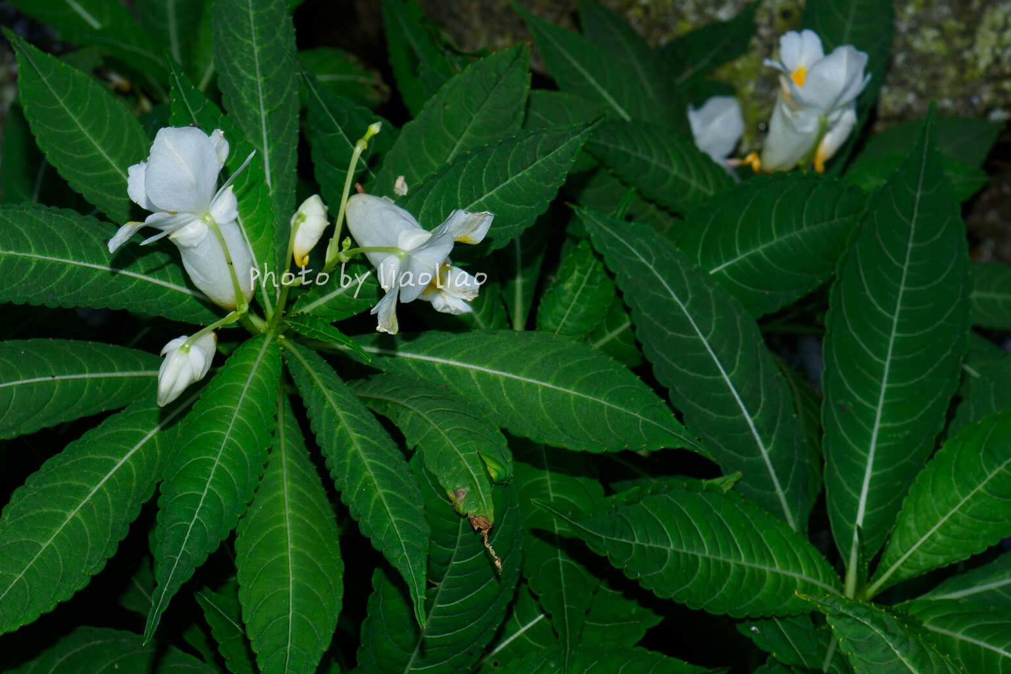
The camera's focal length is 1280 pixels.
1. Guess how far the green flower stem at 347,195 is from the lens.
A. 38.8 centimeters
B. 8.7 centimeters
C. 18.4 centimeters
A.
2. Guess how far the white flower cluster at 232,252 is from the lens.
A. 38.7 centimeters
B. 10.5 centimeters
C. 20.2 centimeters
A.
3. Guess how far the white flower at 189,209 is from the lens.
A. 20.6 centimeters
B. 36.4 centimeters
B.
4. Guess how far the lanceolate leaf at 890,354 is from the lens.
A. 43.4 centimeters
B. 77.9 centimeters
A.
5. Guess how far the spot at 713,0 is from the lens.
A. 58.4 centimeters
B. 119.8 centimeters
A.
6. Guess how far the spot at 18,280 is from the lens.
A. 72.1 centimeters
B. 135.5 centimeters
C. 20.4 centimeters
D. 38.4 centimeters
D.
